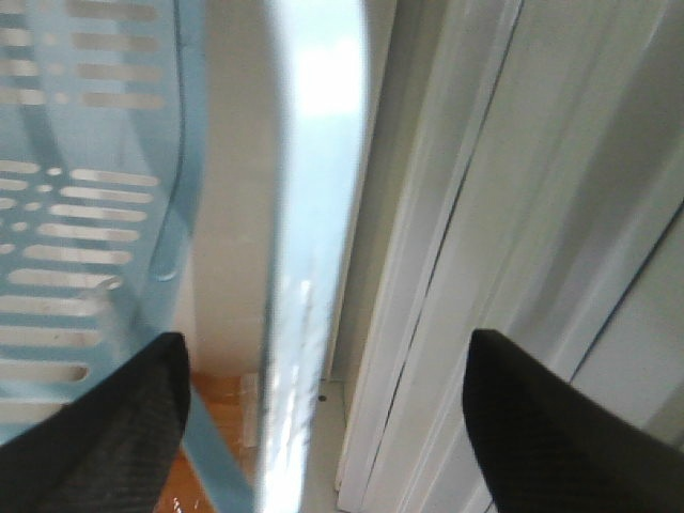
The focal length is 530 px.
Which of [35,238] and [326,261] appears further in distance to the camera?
[35,238]

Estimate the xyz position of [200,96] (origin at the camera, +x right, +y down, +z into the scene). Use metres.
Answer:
(-0.080, -0.087, 0.333)

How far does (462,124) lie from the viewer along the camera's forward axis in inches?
10.19

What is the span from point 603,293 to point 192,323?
1.695 feet

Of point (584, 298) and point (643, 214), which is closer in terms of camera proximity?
point (643, 214)

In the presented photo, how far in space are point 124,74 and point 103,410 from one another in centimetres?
26.9

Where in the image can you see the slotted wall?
(75, 258)

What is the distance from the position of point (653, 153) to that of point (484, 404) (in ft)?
0.415

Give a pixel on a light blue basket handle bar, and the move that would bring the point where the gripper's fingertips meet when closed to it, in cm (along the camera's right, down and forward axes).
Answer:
[311,214], offset (-0.3, -3.3, -3.8)

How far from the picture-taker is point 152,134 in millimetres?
327

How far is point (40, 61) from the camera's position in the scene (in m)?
0.296

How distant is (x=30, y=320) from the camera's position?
228mm

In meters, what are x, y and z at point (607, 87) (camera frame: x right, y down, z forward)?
(0.090, -0.048, 0.171)

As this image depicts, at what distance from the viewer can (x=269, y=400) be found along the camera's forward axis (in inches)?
3.97

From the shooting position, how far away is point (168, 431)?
0.348 ft

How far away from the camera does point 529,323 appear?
256 millimetres

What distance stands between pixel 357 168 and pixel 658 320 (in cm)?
28.0

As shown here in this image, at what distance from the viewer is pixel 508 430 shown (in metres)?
0.099

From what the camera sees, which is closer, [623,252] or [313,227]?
[313,227]
